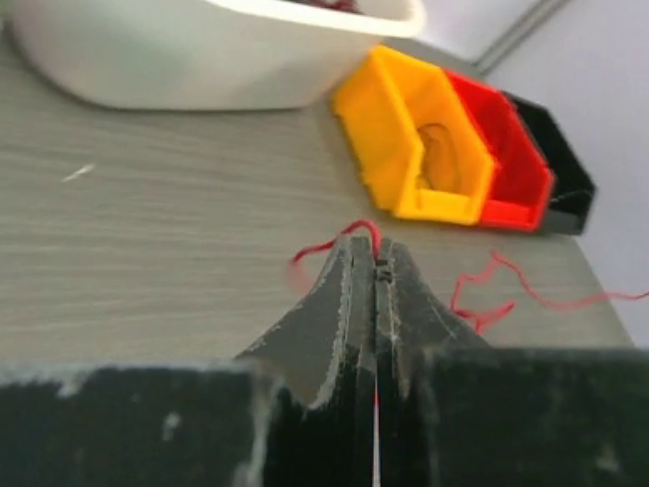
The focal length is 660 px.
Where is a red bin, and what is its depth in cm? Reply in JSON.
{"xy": [523, 182], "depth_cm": 77.0}
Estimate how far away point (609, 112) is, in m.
0.942
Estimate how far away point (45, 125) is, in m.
0.432
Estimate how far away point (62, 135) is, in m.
0.436
